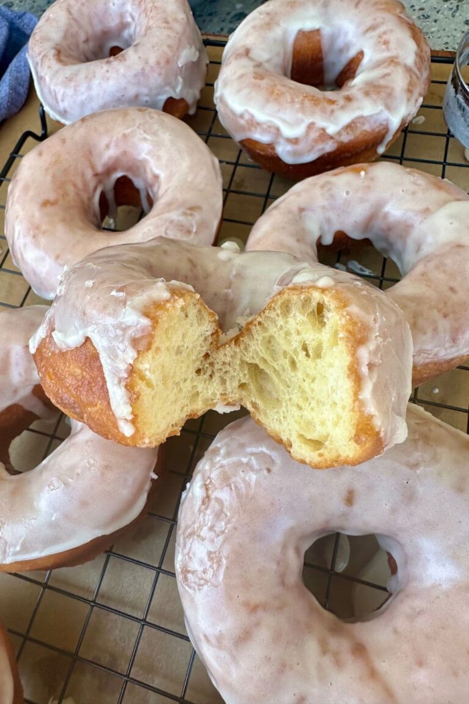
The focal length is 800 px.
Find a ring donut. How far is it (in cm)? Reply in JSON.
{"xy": [228, 348], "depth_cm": 19.6}
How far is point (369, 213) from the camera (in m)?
0.255
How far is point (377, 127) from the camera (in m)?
0.271
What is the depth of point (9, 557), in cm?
23.0
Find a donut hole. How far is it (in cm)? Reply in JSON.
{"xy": [349, 574], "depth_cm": 24.2}
